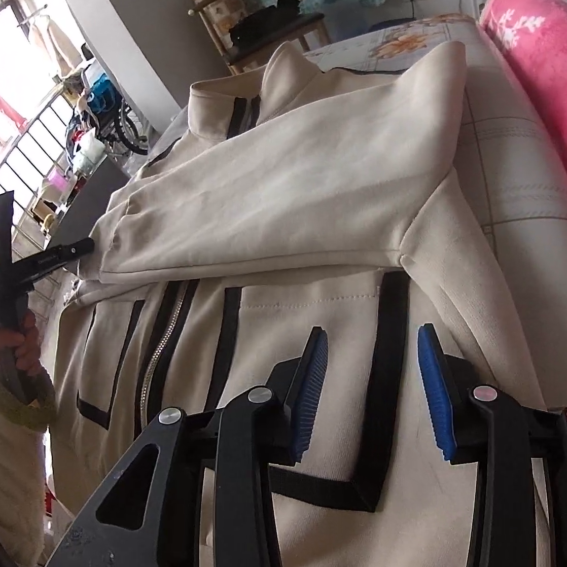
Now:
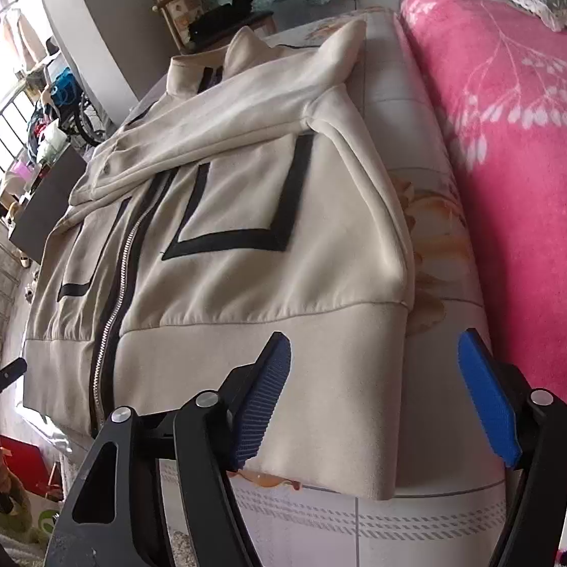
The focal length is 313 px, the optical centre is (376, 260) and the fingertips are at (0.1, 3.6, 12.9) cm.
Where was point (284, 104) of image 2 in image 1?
[357, 215]
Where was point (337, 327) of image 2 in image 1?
out of view
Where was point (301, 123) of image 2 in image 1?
[389, 257]
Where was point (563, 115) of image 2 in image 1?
out of view
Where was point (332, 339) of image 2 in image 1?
out of view
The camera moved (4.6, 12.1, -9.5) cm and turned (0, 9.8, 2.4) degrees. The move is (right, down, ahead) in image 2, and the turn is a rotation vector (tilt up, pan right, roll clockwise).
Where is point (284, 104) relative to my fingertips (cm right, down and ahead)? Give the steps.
Match in image 1: (357, 215)
Lens distortion: too large to triangulate
Estimated depth ≈ 25.3 cm
Right of the camera ≈ -8.4 cm
Down from the camera ≈ -14.3 cm
Offset = (right, down, depth) − fingertips = (-8.4, -14.3, 25.3) − (0.1, 3.6, 12.9) = (-8.5, -17.9, 12.4) cm
If I closed now, would that point be between the fingertips? no
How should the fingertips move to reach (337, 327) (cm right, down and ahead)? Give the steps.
Match in image 1: out of view, so can't triangulate
Estimated depth ≈ 14.8 cm
Right of the camera = (x − centre x) × depth / focal length = (337 − 376) × 14.8 / 313 = -1.8 cm
Down from the camera = (y − centre y) × depth / focal length = (327 − 260) × 14.8 / 313 = 3.2 cm
Offset = (right, down, depth) − fingertips = (-1.8, 3.2, 14.8) − (0.1, 3.6, 12.9) = (-1.9, -0.4, 1.9) cm
If I closed now, would that point be between the fingertips? no
